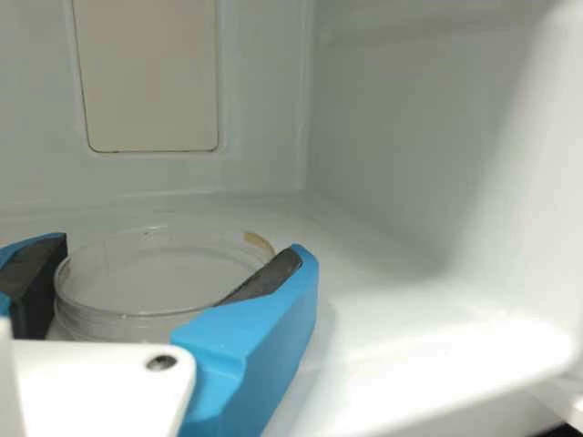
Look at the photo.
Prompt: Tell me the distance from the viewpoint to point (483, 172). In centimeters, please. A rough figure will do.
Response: 20 centimeters

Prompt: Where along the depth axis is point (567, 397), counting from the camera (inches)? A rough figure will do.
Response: 6 inches

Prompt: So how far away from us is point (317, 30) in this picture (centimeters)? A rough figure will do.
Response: 34 centimeters

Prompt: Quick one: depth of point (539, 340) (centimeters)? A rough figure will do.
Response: 17 centimeters

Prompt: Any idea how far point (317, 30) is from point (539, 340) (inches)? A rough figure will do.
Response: 11 inches

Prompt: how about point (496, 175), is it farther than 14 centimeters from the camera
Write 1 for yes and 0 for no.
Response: 1

